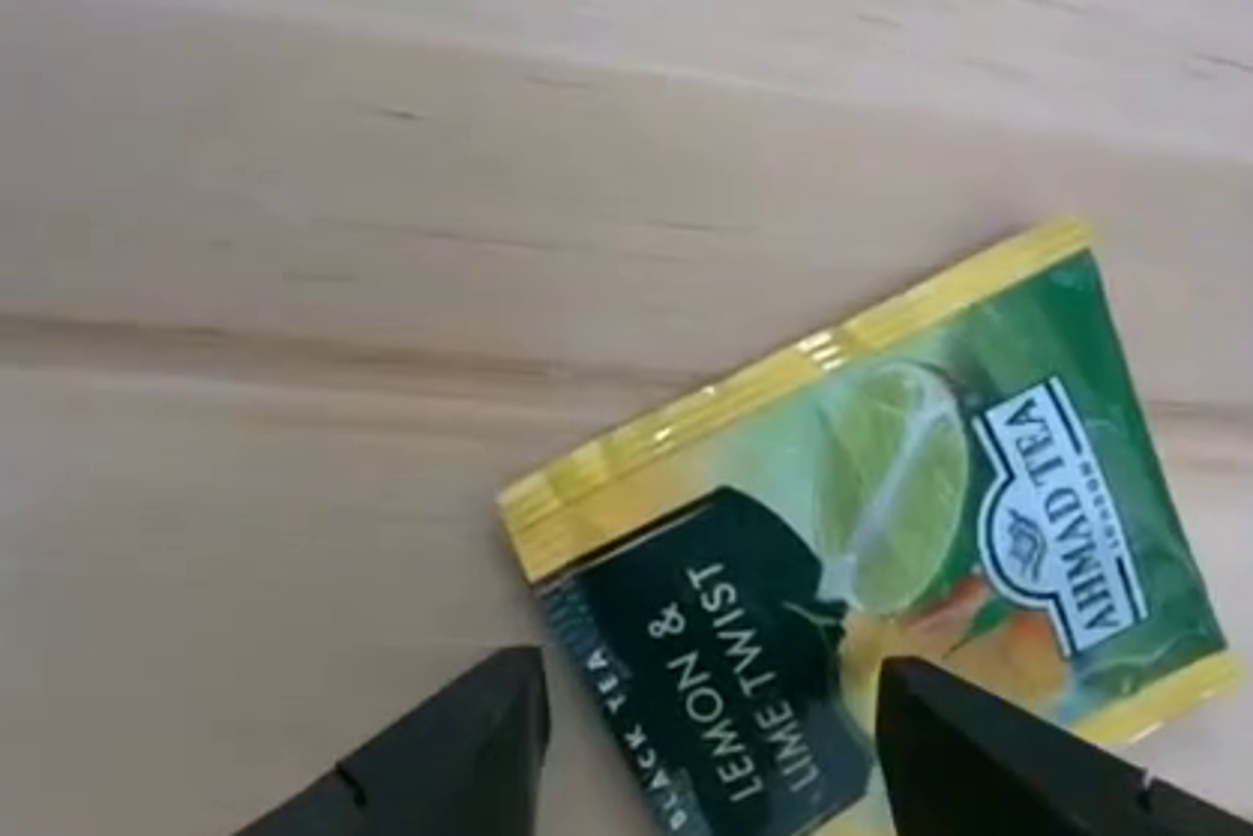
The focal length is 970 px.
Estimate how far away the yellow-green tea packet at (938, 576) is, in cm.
12.2
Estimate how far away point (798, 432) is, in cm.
11.3
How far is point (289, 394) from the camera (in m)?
0.102
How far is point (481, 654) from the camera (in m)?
0.111
